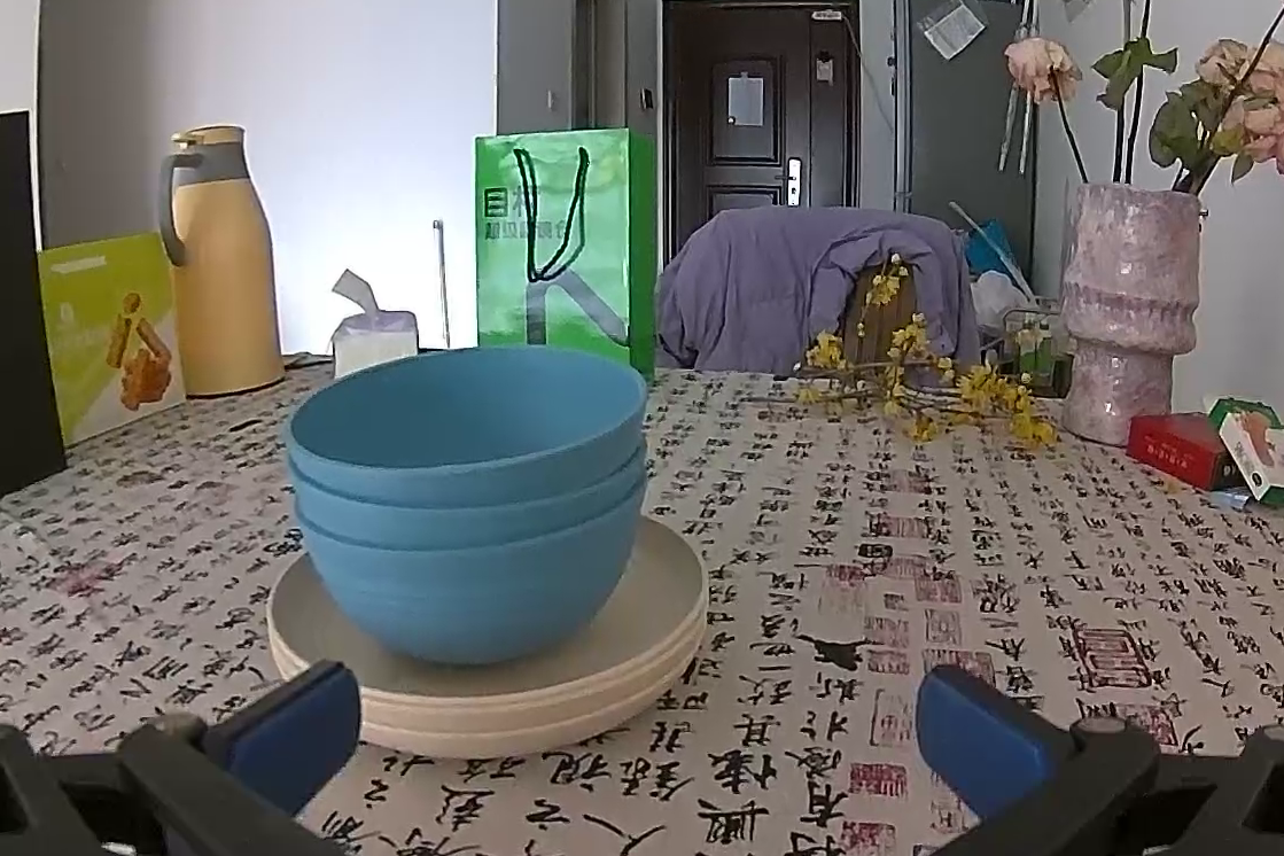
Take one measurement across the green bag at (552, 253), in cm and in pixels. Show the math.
Real size ≈ 20.5 cm
Edge pixels: (476, 253), (655, 253)
Apparent size = 655 - 476 = 179 px
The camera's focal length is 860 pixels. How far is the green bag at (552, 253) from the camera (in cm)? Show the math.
Depth = focal length × real size / apparent size = 860 × 20.5 / 179 = 98.5 cm
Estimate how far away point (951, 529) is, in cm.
57.9
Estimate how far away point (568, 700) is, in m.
0.318
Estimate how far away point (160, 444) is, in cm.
77.5
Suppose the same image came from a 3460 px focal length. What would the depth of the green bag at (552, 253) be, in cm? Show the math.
Depth = focal length × real size / apparent size = 3460 × 20.5 / 179 = 396.3 cm
